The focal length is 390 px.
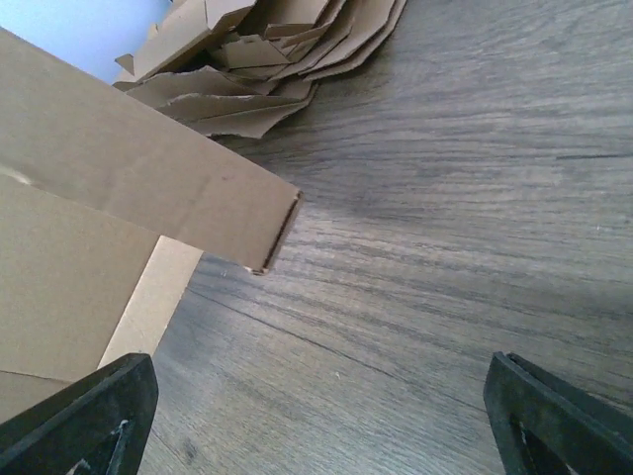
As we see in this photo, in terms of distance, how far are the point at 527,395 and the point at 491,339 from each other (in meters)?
0.098

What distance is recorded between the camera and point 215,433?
0.234m

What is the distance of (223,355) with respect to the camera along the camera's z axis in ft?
0.849

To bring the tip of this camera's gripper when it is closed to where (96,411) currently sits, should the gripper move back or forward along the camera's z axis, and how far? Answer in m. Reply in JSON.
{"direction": "back", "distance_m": 0.025}

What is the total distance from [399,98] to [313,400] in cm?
20.5

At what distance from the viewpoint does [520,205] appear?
0.186 m

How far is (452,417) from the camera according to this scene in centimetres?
16.3

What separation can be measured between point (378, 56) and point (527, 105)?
0.138m

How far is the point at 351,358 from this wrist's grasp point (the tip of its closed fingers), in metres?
0.113

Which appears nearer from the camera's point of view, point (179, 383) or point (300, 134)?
point (179, 383)

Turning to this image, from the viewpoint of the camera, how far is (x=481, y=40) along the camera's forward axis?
249 mm

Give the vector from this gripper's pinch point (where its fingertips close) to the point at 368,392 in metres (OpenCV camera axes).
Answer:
(0.025, 0.042, 0.094)

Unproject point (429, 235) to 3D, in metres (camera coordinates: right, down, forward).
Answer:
(0.062, -0.001, 0.208)

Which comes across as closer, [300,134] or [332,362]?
[332,362]

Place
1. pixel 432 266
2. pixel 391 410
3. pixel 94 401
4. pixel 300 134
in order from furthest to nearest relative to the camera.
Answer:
pixel 300 134 → pixel 432 266 → pixel 391 410 → pixel 94 401

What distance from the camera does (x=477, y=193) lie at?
0.663 ft

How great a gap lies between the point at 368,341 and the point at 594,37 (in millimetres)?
200

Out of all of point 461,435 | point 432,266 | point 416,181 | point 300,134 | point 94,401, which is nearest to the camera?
point 94,401

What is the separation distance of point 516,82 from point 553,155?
0.190 ft

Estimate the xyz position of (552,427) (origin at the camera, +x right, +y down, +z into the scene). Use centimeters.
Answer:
(4.3, 3.4, 6.9)

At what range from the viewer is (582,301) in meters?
0.154

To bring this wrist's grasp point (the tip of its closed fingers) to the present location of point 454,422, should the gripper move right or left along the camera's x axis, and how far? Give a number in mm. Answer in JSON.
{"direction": "right", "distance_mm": 57}

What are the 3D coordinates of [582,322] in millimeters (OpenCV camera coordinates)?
(105, 33, 151)

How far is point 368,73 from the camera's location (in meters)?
0.303

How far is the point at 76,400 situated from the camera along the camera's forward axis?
0.224 feet

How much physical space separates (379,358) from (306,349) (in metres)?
0.047

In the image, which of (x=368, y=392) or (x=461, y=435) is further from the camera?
(x=368, y=392)
